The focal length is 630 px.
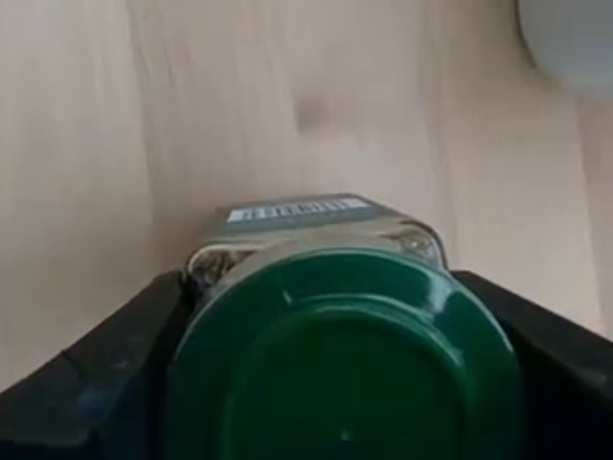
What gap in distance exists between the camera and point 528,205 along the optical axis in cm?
20.7

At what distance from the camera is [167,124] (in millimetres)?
184

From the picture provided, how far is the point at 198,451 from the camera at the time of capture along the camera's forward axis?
0.074m

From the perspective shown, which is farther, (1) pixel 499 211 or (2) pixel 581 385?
(1) pixel 499 211

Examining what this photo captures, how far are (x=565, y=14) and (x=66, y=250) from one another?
6.21 inches

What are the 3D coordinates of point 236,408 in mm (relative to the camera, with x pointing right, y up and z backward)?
(-8, -20, -72)

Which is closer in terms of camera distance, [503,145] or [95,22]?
[95,22]

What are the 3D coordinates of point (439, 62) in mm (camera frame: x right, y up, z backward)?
(42, 53, -200)

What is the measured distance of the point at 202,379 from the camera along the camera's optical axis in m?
0.074

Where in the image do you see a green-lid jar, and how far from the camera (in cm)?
[341,395], 7.4 cm

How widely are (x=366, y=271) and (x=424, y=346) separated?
1.1cm

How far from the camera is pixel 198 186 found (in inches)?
7.33

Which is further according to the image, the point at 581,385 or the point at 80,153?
the point at 80,153

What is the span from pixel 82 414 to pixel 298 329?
0.025m

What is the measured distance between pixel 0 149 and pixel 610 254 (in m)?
0.194

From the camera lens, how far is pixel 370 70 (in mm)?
195

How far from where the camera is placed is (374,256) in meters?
0.077

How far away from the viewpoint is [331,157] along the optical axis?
7.63 inches
